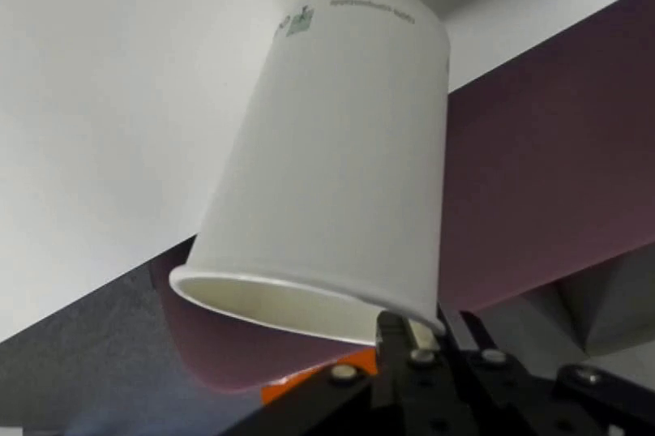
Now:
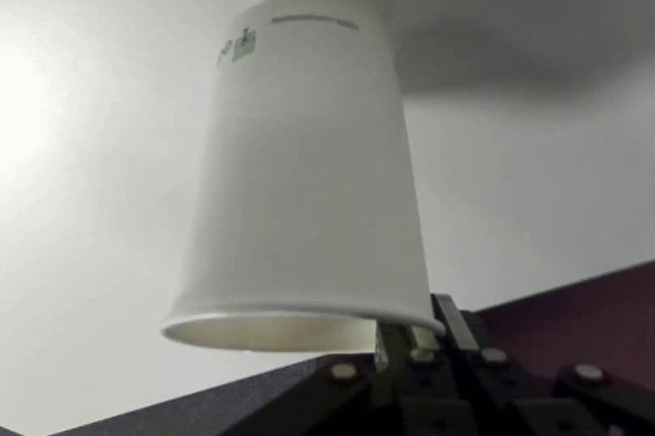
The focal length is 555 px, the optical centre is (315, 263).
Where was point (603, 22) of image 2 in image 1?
out of view
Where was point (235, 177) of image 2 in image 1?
moved
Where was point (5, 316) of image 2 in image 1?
out of view
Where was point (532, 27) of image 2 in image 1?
out of view
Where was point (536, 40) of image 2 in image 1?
out of view
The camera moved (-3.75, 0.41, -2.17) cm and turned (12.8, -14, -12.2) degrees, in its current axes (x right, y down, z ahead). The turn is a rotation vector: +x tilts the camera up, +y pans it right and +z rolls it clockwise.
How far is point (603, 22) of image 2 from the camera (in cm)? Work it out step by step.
Same point in image 1: out of view, so can't triangulate
Depth ≈ 16.9 cm
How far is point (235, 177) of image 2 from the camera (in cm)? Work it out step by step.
Same point in image 1: it moved, so can't triangulate
Depth ≈ 14.1 cm
